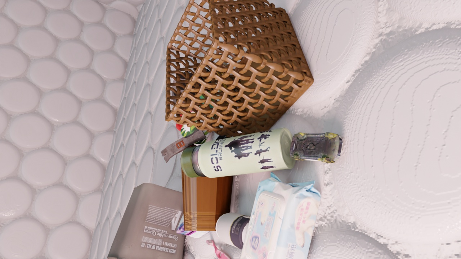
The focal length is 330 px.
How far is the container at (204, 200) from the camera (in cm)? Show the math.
Opposite edges: (206, 177), (206, 230)
Actual size parallel to the image plane ≈ 12.6 cm
Size in the image = 230 - 177 = 53 px
Depth = focal length * actual size / size in the image = 330 * 12.6 / 53 = 78.5 cm
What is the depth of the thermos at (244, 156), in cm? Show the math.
Opposite edges: (180, 161), (290, 147)
Actual size parallel to the image plane ≈ 21.9 cm
Size in the image = sqrt((290 - 180)^2 + (161 - 147)^2) = 111 px
Depth = focal length * actual size / size in the image = 330 * 21.9 / 111 = 65.1 cm
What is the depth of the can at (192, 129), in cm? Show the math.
Opposite edges: (210, 104), (184, 137)
Actual size parallel to the image plane ≈ 12.3 cm
Size in the image = sqrt((210 - 184)^2 + (137 - 104)^2) = 42 px
Depth = focal length * actual size / size in the image = 330 * 12.3 / 42 = 96.6 cm
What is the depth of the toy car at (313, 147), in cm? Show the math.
Opposite edges: (291, 144), (341, 148)
Actual size parallel to the image plane ≈ 8.5 cm
Size in the image = sqrt((341 - 291)^2 + (148 - 144)^2) = 50 px
Depth = focal length * actual size / size in the image = 330 * 8.5 / 50 = 56.1 cm
